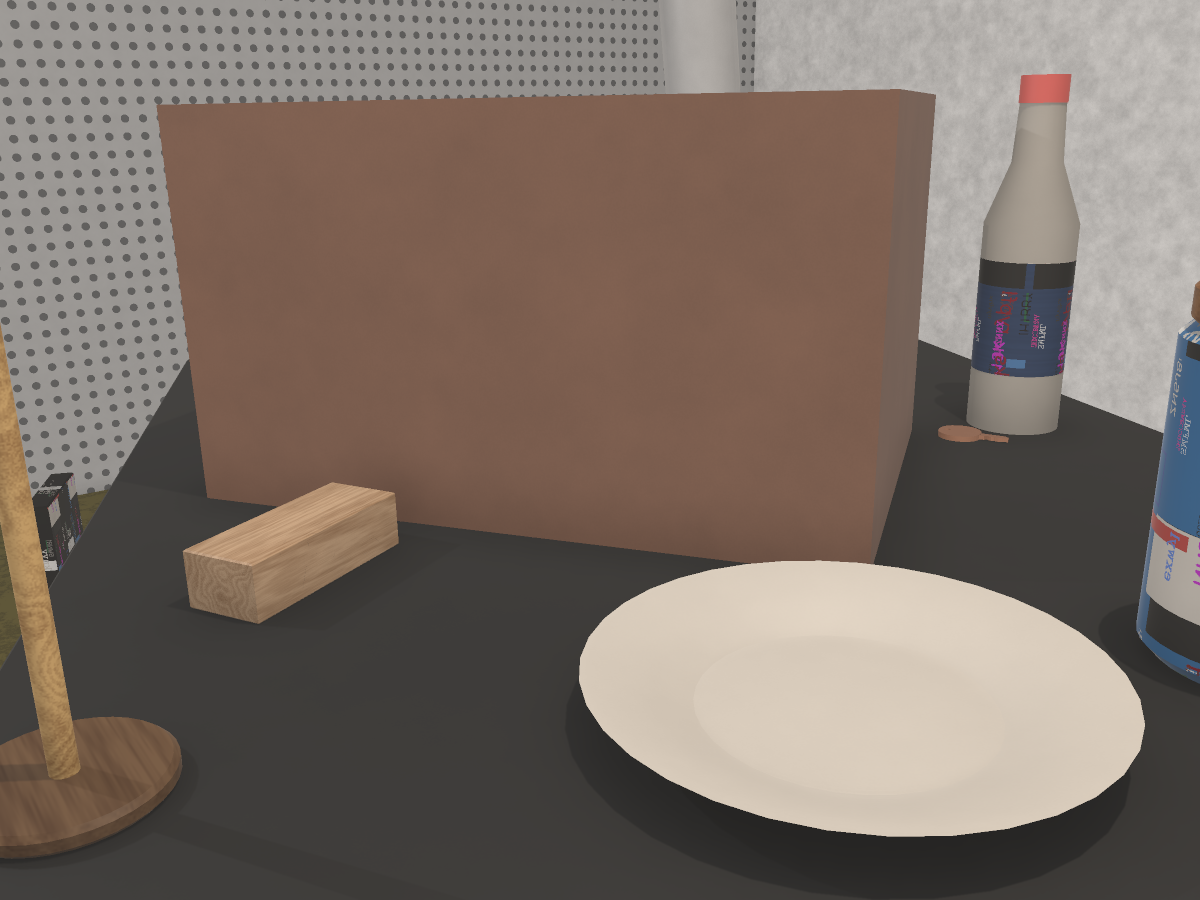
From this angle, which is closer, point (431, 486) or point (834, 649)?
point (834, 649)

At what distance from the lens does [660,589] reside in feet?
1.51

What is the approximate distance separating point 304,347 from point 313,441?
5.3 centimetres

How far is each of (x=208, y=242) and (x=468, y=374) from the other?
0.539 ft

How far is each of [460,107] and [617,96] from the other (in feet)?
0.26

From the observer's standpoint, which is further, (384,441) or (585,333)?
(384,441)

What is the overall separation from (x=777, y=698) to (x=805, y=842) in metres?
0.08

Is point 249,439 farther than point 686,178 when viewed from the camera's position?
Yes

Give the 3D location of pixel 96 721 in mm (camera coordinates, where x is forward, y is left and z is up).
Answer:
(389, 180, -97)

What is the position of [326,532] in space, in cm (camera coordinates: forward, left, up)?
(51.2, 12.9, -3.9)

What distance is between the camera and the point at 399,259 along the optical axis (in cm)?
55.2

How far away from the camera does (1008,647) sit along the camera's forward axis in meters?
0.42

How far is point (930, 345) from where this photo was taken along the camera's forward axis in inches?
39.99

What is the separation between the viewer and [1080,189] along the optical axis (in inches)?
139.05

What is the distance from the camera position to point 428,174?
53.3 centimetres

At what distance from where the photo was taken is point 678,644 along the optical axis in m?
0.43

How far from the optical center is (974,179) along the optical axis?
12.636ft
